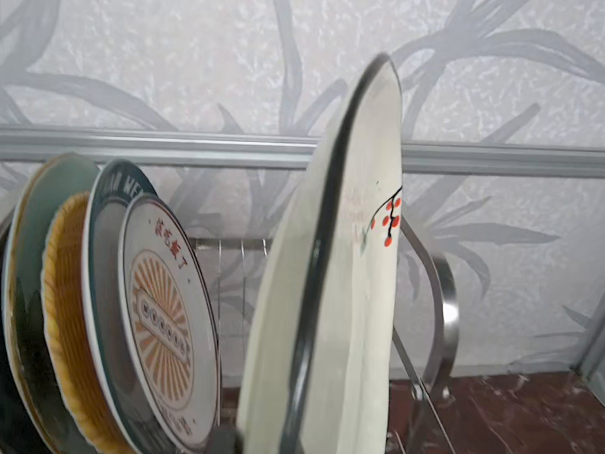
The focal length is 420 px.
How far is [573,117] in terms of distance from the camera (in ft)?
2.042

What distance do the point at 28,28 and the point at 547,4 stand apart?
0.603m

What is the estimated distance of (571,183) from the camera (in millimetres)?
681

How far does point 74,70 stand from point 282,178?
0.924ft

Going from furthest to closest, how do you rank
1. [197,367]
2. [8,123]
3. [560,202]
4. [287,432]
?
[560,202] → [8,123] → [197,367] → [287,432]

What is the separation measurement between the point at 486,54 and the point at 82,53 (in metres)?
0.488

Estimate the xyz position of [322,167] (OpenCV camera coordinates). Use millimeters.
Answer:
(4, -13, 98)

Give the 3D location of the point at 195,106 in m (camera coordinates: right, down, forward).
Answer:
(-0.133, -0.138, 0.508)

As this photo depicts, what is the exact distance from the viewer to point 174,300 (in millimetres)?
347

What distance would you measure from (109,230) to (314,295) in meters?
0.231

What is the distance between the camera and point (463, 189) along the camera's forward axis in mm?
650

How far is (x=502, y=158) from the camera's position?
0.593 meters

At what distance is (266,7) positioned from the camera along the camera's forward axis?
0.472 metres

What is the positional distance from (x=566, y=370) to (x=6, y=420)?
91.1 cm

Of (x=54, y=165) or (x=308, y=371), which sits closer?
(x=308, y=371)

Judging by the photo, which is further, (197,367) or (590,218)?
(590,218)

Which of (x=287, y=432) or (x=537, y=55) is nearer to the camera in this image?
(x=287, y=432)

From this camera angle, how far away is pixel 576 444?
28.00 inches

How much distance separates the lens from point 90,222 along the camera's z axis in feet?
0.753

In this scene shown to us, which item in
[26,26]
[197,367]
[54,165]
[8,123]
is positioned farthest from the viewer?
[8,123]

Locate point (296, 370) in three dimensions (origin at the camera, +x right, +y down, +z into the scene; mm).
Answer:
(-1, 25, 80)

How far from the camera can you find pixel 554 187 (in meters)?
0.680

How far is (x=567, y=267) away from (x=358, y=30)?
1.771 feet
